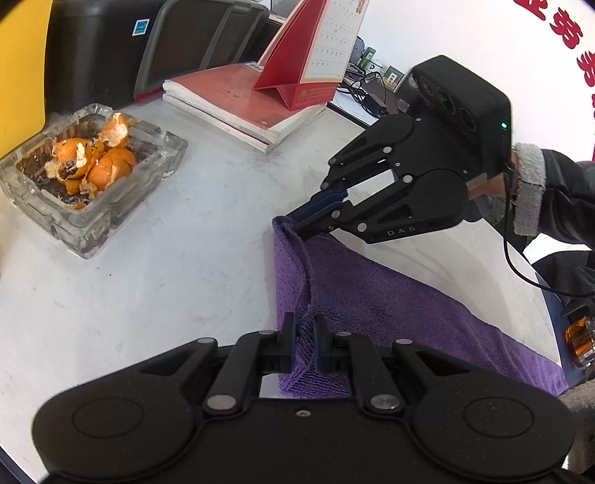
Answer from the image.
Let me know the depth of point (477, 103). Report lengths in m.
Approximately 0.12 metres.
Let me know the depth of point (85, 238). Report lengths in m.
Approximately 0.14 metres.
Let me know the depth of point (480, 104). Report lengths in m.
Approximately 0.11 metres.
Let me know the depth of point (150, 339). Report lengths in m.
Approximately 0.15 metres.
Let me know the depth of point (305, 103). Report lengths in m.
Approximately 0.38 metres.
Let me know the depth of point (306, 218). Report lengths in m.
Approximately 0.23 metres.
